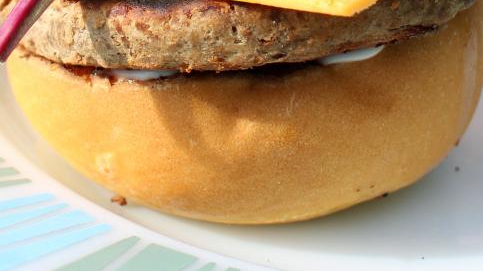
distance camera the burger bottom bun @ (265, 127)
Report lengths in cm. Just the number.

36.4

